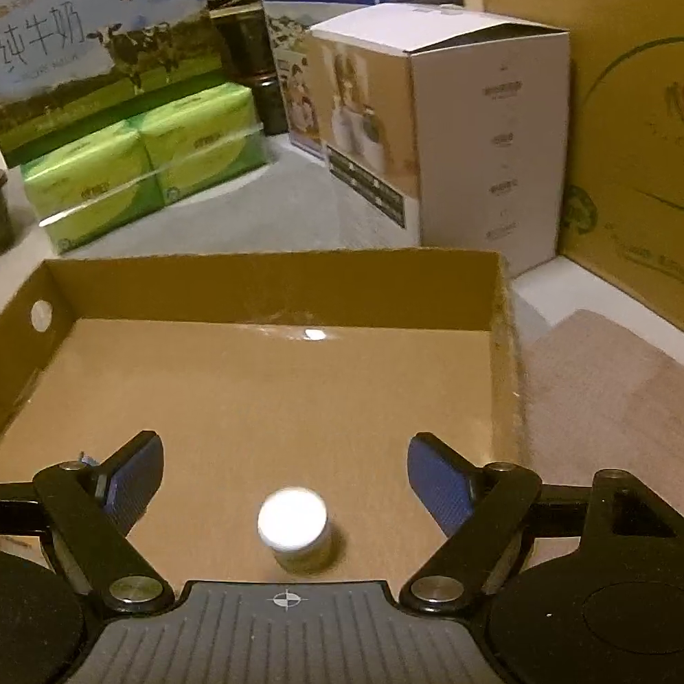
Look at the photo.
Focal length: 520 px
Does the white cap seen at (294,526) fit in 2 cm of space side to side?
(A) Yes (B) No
(B)

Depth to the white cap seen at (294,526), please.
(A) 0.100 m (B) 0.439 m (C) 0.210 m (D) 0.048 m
(C)

